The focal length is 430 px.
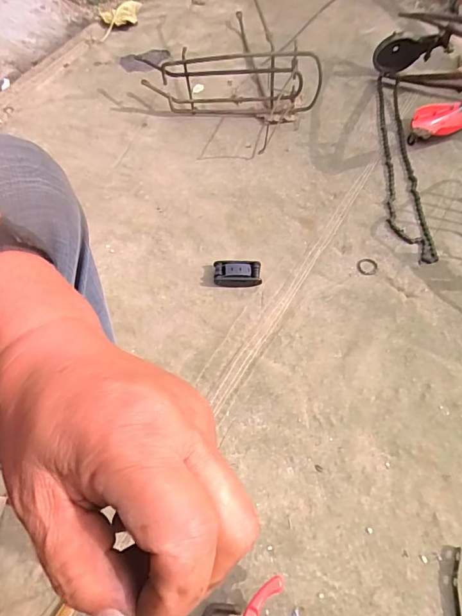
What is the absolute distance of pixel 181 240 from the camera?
0.840m

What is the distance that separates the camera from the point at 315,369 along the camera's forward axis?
720mm

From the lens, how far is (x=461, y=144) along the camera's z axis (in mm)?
892

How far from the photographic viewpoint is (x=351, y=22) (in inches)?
41.19

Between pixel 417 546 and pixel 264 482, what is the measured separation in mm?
225

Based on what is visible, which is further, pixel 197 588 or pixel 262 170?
pixel 262 170

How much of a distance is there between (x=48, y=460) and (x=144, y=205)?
2.601ft

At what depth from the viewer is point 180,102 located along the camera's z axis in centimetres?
97.9

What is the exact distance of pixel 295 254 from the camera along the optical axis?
813mm

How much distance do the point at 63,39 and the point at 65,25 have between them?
0.121 feet

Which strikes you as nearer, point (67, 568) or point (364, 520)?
point (67, 568)

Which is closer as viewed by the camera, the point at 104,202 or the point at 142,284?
the point at 142,284

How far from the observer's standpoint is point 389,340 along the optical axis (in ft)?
2.412

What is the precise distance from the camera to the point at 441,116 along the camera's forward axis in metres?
0.898

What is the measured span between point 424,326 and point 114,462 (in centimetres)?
70.4

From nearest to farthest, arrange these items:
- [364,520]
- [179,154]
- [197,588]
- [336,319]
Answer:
[197,588] < [364,520] < [336,319] < [179,154]

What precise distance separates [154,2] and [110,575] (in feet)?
4.409

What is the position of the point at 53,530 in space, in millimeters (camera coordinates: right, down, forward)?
(-64, 80, 156)

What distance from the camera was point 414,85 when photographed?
0.932m

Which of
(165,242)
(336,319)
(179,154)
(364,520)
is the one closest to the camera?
(364,520)

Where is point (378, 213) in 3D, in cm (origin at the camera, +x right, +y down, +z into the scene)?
(28.9, -18.5, 84.2)

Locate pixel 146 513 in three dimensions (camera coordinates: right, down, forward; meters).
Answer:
(-0.027, 0.065, 0.136)

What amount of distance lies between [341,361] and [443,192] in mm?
418
